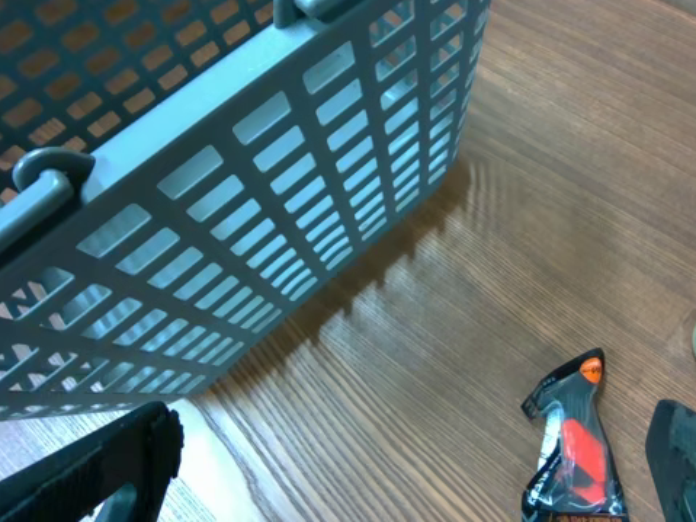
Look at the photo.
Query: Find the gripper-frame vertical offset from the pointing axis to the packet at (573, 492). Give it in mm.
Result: down: 213 millimeters
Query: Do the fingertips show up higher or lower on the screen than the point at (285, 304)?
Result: lower
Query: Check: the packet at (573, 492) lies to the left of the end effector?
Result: no
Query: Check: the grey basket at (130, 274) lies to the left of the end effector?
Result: yes
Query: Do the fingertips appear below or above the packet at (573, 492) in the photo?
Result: above
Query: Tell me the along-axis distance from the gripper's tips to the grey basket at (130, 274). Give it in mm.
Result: 108 millimeters
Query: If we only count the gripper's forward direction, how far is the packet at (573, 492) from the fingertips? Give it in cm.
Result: 15.0 centimeters
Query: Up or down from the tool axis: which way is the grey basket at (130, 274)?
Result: down
